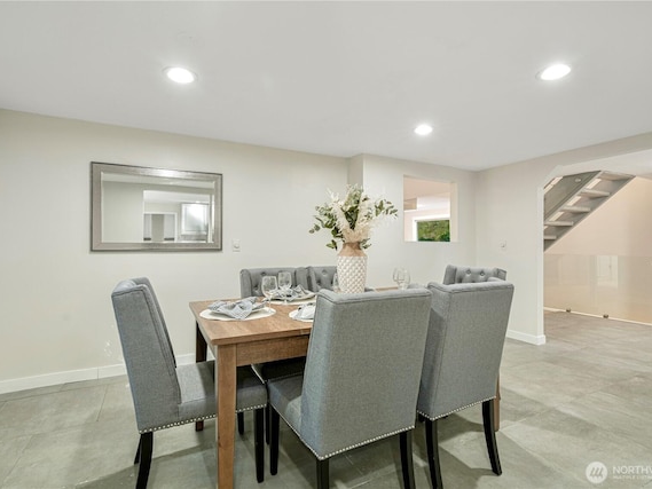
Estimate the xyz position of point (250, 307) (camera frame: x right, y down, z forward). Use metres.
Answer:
(-0.41, 0.34, 1.88)

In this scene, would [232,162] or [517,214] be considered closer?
[232,162]

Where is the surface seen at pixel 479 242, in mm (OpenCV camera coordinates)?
(2133, -32, 4808)

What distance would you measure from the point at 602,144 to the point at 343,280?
127 inches

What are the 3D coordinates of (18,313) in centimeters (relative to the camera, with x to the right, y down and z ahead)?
(-242, 54, 270)

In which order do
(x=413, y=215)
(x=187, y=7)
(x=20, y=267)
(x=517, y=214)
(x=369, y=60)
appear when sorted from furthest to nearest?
(x=413, y=215), (x=517, y=214), (x=20, y=267), (x=369, y=60), (x=187, y=7)

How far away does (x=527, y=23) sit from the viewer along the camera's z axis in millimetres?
1613

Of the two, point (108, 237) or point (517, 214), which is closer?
point (108, 237)

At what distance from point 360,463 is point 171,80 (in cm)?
252

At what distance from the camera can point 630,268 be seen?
559 cm

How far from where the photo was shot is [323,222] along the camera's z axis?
217 centimetres

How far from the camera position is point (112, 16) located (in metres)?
1.58

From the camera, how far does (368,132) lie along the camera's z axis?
320cm

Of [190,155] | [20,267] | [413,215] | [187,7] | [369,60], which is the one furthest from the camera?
[413,215]

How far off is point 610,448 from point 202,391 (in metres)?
2.30

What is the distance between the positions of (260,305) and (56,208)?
2048 millimetres

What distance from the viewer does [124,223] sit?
3.03m

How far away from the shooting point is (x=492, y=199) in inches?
182

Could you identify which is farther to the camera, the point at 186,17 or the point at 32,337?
the point at 32,337

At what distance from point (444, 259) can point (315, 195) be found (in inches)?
77.1

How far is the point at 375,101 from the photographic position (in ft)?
8.24

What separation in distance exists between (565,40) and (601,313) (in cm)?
567

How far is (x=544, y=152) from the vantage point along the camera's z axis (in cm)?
385
